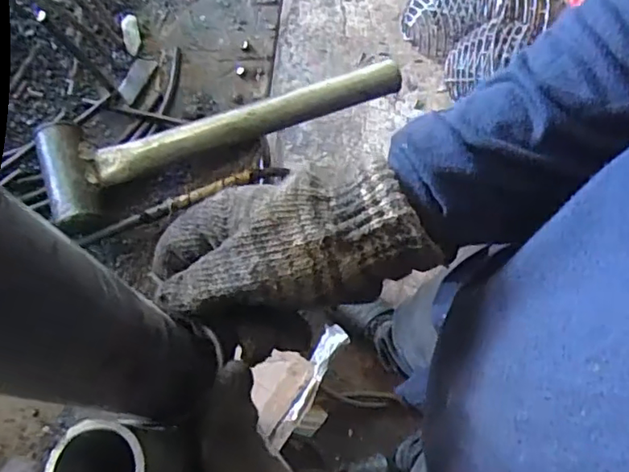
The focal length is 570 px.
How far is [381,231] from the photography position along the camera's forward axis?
0.28 meters

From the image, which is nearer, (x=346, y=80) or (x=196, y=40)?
(x=346, y=80)

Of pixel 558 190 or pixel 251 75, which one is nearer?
pixel 558 190

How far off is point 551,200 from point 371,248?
97 mm

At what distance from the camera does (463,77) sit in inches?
54.25

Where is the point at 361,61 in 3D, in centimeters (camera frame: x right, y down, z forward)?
(12.5, -46.6, 151.0)

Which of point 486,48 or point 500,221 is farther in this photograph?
point 486,48

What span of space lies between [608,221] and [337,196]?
0.411 feet

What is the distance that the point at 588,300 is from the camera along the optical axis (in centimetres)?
24.2

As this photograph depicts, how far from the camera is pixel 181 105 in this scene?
0.41 metres

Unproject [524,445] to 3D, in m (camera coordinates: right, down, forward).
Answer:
(0.089, 0.089, 0.240)

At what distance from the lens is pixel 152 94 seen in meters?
0.41

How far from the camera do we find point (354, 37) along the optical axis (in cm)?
151.8

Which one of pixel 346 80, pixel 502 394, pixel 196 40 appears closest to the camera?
pixel 502 394

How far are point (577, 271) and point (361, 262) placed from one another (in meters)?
0.10

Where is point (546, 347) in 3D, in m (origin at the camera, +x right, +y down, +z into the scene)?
(0.101, 0.049, 0.248)

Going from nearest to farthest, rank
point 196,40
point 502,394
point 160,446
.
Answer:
point 502,394 < point 160,446 < point 196,40

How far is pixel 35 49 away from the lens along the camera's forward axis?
16.22 inches

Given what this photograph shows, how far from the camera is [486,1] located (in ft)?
4.77

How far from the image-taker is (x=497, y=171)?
0.29 m

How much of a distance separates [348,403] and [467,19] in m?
1.01

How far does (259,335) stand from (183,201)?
0.10m

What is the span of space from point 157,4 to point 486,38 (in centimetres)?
108.3
